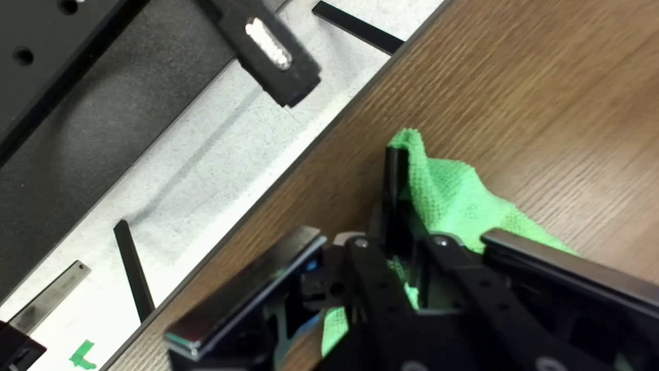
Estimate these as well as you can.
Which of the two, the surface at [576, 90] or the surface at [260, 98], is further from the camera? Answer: The surface at [260, 98].
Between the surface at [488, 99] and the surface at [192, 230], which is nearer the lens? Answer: The surface at [488, 99].
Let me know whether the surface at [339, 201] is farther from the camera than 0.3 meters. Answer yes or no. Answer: No.
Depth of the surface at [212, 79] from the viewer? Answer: Roughly 0.170 meters.
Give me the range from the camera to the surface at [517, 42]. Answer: Roughly 0.189 meters.
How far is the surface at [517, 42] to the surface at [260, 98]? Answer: Roughly 0.808 meters.
